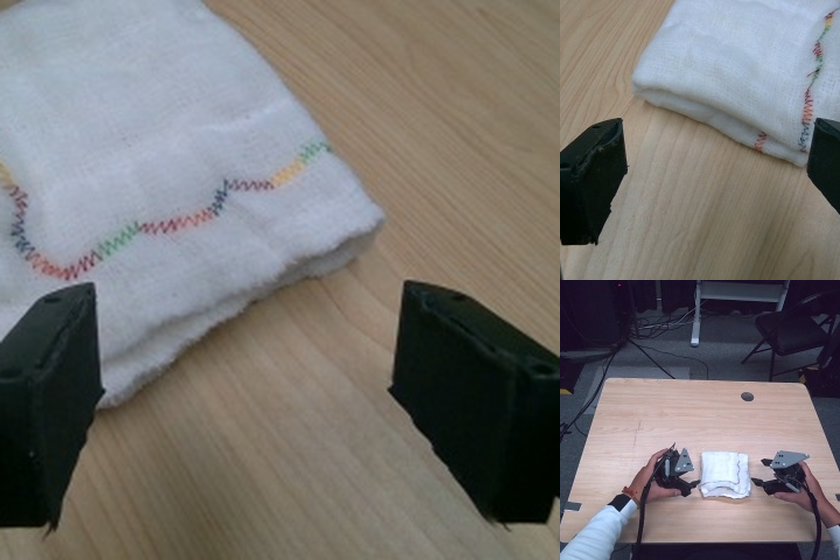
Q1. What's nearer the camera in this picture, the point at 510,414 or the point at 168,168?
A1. the point at 510,414

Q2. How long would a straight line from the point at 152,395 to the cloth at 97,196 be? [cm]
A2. 6.1 centimetres

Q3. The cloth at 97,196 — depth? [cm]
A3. 14.4 centimetres

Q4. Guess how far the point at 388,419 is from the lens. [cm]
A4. 15.9 centimetres

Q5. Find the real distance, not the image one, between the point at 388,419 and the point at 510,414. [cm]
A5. 8.9 centimetres

